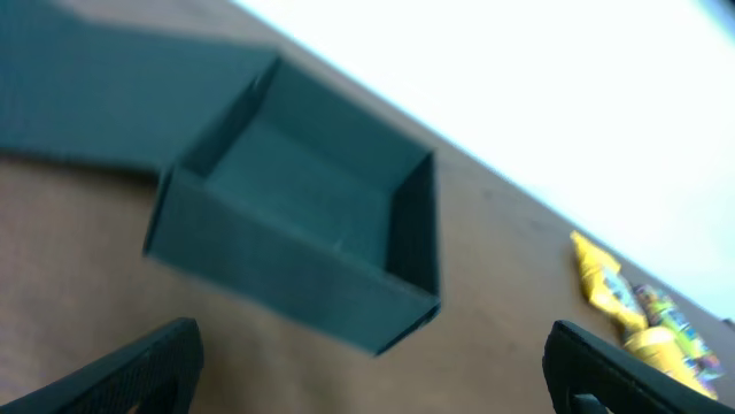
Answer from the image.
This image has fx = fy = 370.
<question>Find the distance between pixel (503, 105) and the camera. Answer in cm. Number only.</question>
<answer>62.1</answer>
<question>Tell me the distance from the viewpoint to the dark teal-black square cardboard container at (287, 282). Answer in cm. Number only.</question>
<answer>24.3</answer>
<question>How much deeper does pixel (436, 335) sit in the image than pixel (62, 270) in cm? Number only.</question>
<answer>12.7</answer>
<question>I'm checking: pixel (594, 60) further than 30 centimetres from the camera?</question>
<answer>Yes.</answer>
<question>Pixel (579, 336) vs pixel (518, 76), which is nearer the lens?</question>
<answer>pixel (579, 336)</answer>
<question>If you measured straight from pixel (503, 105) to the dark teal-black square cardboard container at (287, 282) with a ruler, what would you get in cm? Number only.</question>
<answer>51.7</answer>
